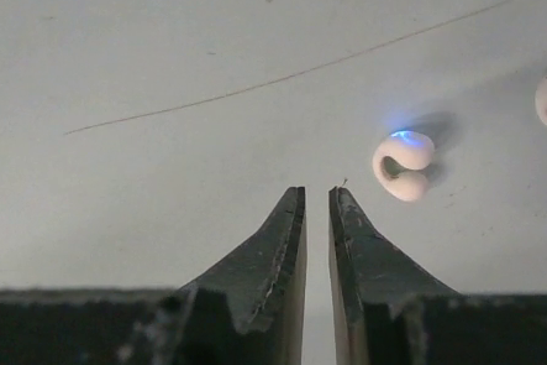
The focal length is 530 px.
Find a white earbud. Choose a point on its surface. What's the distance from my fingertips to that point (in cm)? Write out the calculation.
Where the fingertips would meet: pixel (317, 198), depth ≈ 14.9 cm
White earbud: pixel (408, 146), depth ≈ 20.2 cm
Ahead = object depth - fingertip depth = 20.2 - 14.9 = 5.3 cm
Right of the fingertips ≈ 3.4 cm
Down from the fingertips ≈ -1.4 cm
Distance = √(ahead² + right² + down²) = √(5.3² + 3.4² + (-1.4)²) = 6.5 cm
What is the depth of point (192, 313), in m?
0.034
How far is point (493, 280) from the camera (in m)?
0.232
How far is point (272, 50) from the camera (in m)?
0.193
